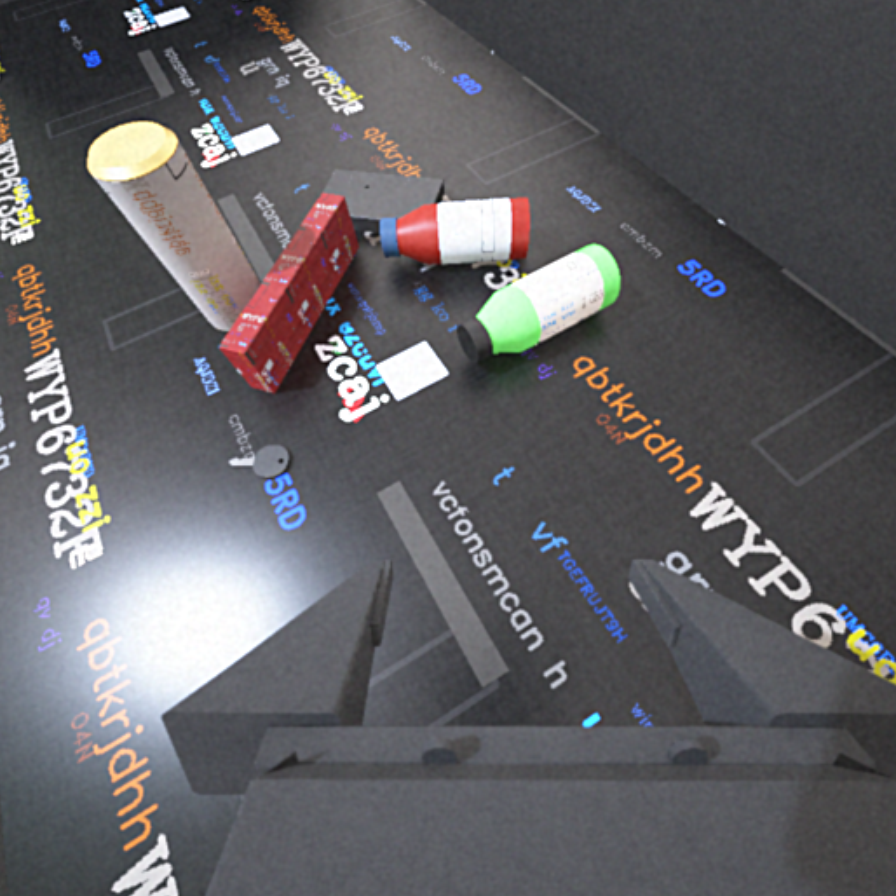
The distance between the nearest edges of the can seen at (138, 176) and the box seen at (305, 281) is 0.9 inches.
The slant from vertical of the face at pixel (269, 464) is 89°.
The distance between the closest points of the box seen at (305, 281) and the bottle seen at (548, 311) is 4.9 inches.
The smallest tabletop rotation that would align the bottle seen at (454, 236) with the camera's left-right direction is 1°.
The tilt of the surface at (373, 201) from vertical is 90°.
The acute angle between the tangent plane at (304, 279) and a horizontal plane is 89°.
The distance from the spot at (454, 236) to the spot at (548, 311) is 4.3 inches.
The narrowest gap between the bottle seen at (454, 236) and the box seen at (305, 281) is 1.1 inches.
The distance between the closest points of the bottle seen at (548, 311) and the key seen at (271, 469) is 5.9 inches.
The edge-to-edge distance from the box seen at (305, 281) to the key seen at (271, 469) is 1.9 inches.
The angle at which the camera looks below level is 64°.
